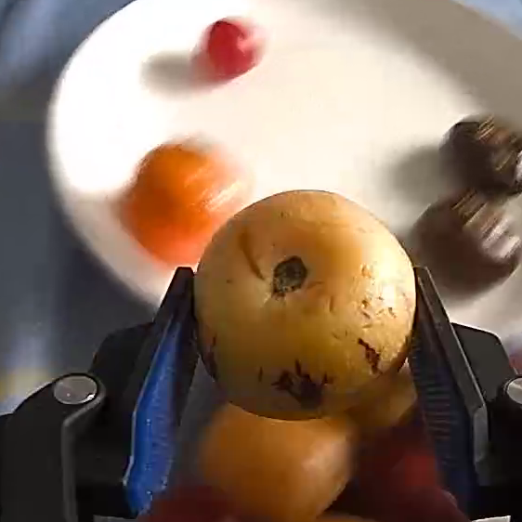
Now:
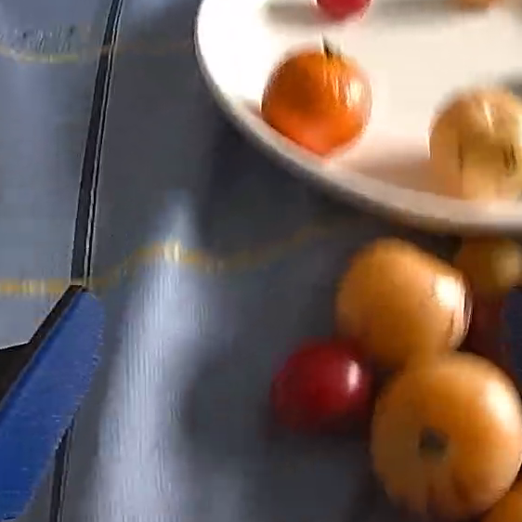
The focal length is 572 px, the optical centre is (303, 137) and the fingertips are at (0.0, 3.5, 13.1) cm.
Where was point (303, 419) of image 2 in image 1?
out of view
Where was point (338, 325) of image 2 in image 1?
[204, 477]
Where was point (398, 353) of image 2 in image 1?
[265, 515]
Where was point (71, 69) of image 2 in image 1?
out of view
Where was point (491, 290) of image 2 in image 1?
[378, 429]
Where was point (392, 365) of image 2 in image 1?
out of view
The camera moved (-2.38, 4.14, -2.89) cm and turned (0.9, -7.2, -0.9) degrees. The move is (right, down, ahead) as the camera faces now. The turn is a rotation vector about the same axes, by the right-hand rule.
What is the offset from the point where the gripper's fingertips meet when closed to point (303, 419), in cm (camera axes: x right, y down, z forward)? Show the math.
Same point in image 1: out of view, so can't triangulate
Estimated depth ≈ 15.2 cm
Right of the camera ≈ 0.0 cm
Down from the camera ≈ 8.2 cm
From the fingertips = (right, down, depth) - fingertips = (0.0, 8.2, 15.2) - (0.0, 3.5, 13.1) = (0.0, 4.7, 2.1) cm
Would closing now pinch that exact spot? no
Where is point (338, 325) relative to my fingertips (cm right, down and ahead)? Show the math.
Same point in image 1: (204, 477)
Lens distortion: too large to triangulate
Estimated depth ≈ 16.9 cm
Right of the camera ≈ 1.1 cm
Down from the camera ≈ 5.8 cm
From the fingertips = (right, down, depth) - fingertips = (1.1, 5.8, 16.9) - (0.0, 3.5, 13.1) = (1.1, 2.3, 3.8) cm
Would closing now pinch that exact spot? no
